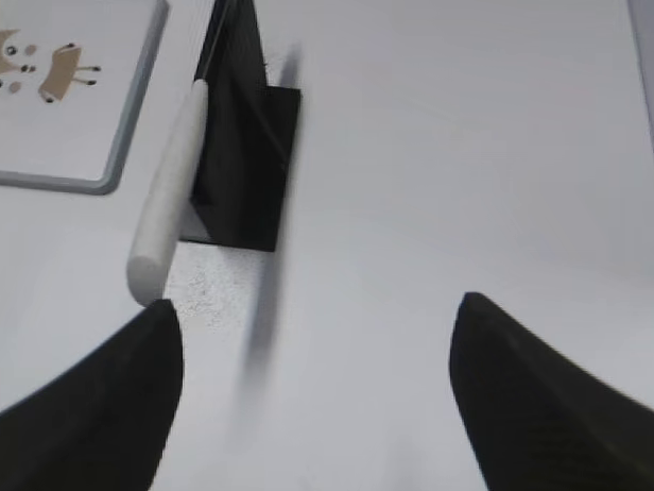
The depth of point column 407, row 341 is 15.1 in.
The distance from point column 291, row 236 to point column 463, row 16 is 11.0 in.
In camera coordinates, point column 463, row 16 has a depth of 19.6 in.
